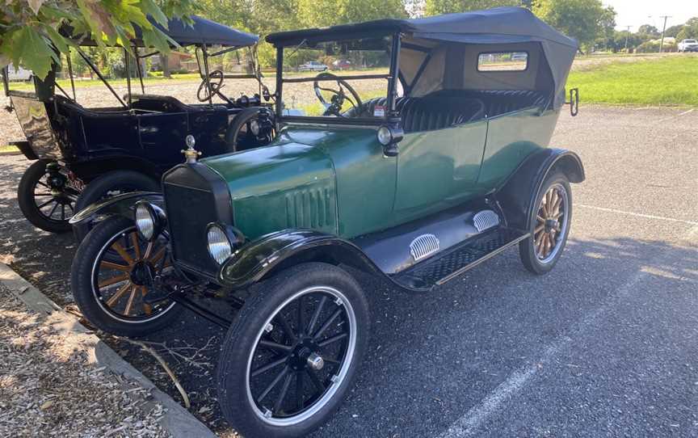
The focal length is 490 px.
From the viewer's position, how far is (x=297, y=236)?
2.41 meters

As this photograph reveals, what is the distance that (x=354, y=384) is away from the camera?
2775 mm

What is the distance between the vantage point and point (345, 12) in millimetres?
36156

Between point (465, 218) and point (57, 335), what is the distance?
296 cm

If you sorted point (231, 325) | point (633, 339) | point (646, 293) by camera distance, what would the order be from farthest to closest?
point (646, 293), point (633, 339), point (231, 325)

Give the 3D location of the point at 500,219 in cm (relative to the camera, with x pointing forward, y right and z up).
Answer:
(409, 126, 0)

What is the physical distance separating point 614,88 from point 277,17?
22.6 m

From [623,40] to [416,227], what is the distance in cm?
9162

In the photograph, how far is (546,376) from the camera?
2803 millimetres

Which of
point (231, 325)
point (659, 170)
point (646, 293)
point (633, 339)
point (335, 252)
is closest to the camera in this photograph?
point (231, 325)

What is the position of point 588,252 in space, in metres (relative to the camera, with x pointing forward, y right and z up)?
(4.65, 2.27, -0.32)

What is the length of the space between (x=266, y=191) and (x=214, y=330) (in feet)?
4.13

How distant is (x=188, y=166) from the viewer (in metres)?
2.67

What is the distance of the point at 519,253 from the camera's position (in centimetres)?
451

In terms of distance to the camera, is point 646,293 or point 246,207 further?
point 646,293

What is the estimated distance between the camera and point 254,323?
214 centimetres

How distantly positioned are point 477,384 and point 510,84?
3.02 meters

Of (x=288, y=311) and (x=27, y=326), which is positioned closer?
(x=288, y=311)

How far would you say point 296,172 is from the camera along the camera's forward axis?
9.20ft

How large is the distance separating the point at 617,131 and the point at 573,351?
1050cm

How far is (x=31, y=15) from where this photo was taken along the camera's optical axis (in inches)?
79.4

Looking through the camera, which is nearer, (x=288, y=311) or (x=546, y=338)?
(x=288, y=311)

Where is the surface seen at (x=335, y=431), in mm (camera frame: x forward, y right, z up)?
(2434, -66, -1054)
